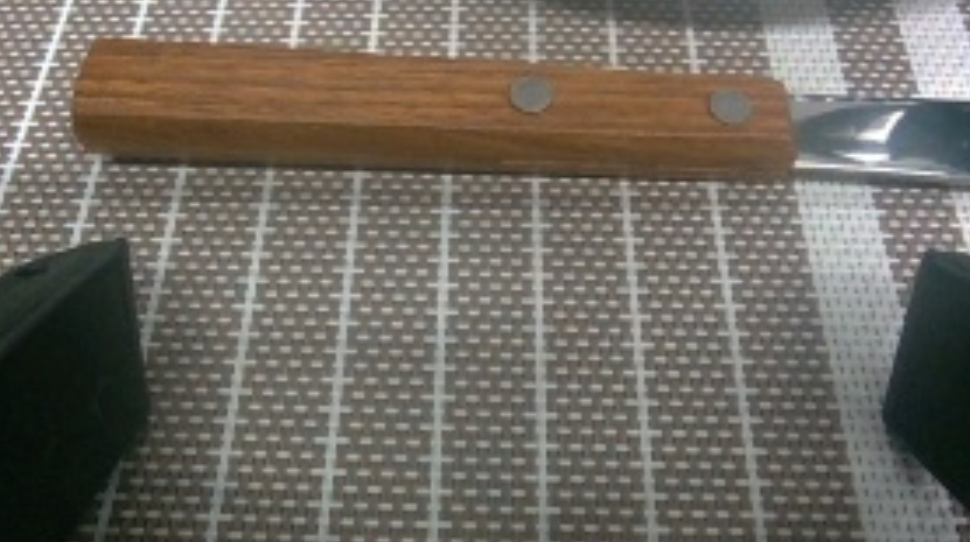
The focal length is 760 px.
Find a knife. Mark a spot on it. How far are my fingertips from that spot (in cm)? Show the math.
Where the fingertips would meet: at (509, 299), depth ≈ 11.4 cm
Knife: at (201, 103), depth ≈ 10.4 cm
Ahead = object depth - fingertip depth = 10.4 - 11.4 = -1.0 cm
Right of the fingertips ≈ -4.3 cm
Down from the fingertips ≈ -2.7 cm
Straight-line distance = √(ahead² + right² + down²) = √((-1.0)² + (-4.3)² + (-2.7)²) = 5.2 cm
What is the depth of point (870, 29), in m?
0.125
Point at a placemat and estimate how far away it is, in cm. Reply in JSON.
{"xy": [520, 382], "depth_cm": 9.8}
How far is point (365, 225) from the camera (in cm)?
10.8
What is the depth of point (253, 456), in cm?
9.3
